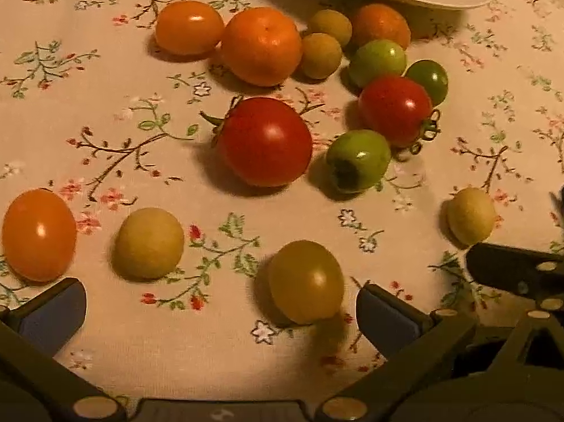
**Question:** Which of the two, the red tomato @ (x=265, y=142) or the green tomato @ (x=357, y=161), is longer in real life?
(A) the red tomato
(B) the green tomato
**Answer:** (A) the red tomato

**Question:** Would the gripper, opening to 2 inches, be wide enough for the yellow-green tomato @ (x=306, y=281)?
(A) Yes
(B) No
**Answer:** (A) Yes

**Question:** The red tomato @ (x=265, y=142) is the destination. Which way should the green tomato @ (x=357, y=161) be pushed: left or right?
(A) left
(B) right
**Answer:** (A) left

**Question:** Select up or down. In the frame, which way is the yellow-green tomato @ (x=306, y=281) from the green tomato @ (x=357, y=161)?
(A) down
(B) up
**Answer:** (A) down

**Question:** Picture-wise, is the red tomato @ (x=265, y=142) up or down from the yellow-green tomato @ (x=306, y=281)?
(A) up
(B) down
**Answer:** (A) up

